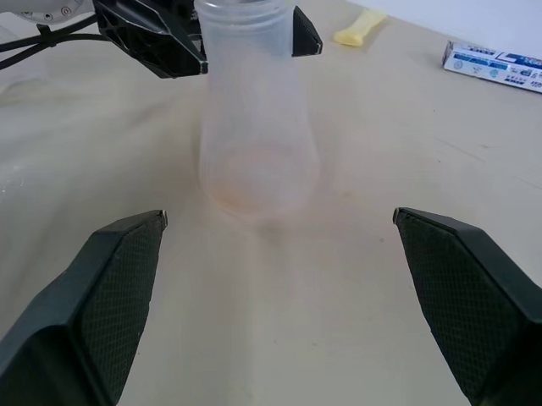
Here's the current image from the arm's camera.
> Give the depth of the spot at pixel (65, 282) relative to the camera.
61 millimetres
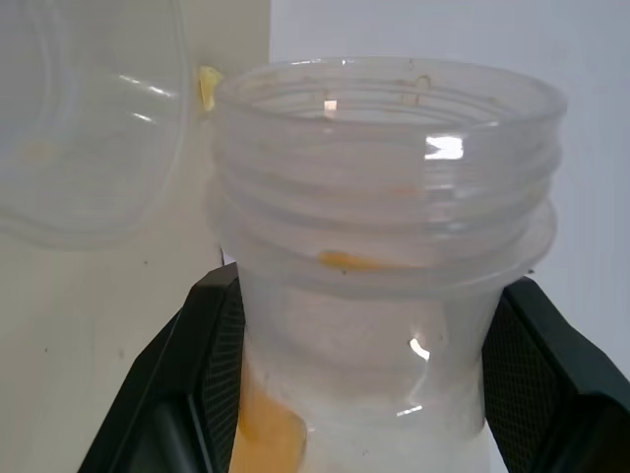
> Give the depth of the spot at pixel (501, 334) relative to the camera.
71 millimetres
